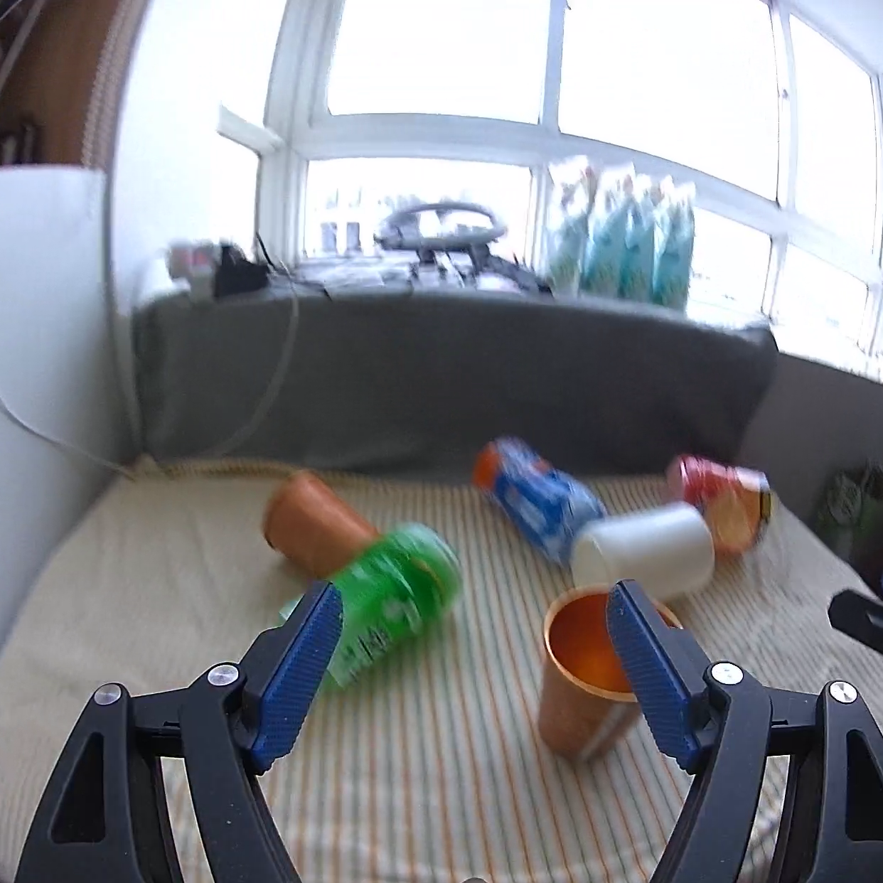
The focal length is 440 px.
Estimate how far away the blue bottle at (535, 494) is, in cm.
38.3
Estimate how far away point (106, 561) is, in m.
0.29
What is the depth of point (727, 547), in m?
0.36
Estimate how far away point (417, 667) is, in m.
0.27
